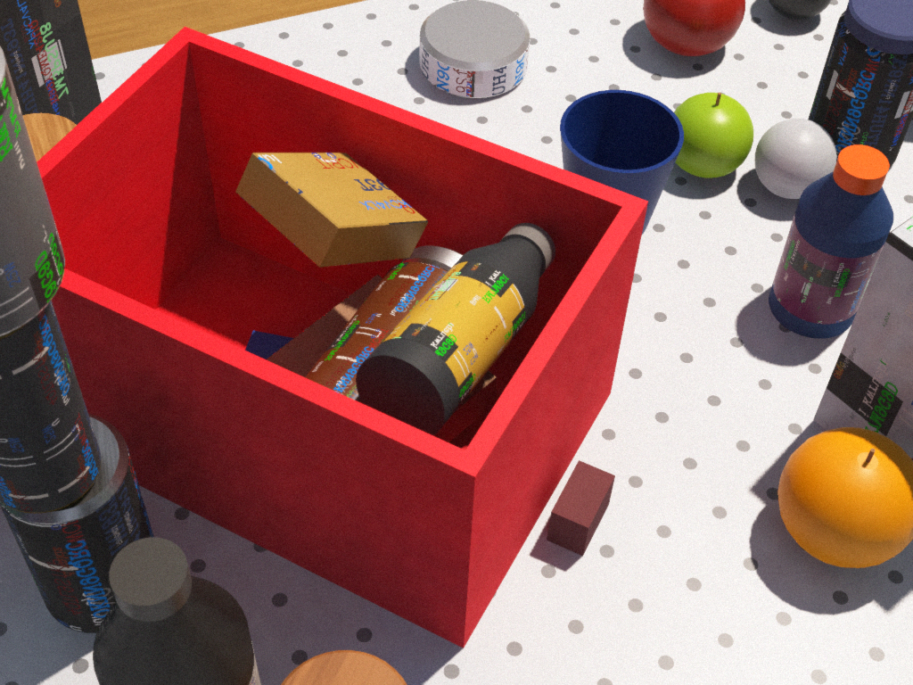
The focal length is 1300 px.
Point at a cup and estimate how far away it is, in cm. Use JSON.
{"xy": [622, 143], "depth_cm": 91.3}
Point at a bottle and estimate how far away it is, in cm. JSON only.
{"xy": [456, 331], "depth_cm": 63.6}
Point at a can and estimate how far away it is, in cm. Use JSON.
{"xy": [473, 49], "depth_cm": 98.6}
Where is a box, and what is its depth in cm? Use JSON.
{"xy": [331, 208], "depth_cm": 68.4}
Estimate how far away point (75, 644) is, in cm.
70.9
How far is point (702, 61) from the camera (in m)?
1.040
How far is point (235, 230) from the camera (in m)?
0.885
